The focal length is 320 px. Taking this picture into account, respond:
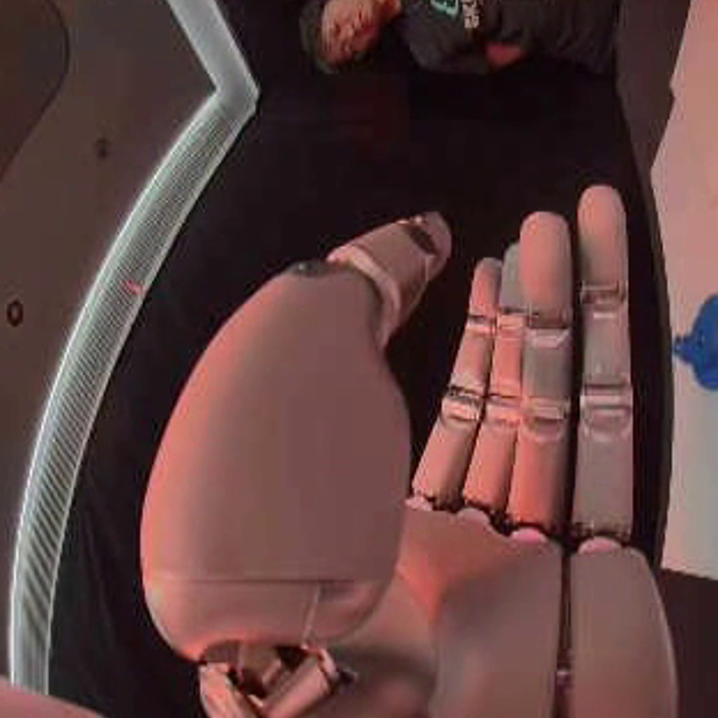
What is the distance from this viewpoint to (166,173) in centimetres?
109.7

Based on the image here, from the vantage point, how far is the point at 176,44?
0.945 meters

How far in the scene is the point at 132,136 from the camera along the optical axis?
100.0 centimetres

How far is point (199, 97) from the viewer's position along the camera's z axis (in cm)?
109.2

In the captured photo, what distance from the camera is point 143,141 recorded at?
103.5 cm

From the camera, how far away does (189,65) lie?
1017 mm

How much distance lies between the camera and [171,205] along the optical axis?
1.136 meters

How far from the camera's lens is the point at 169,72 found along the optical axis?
98.3 centimetres
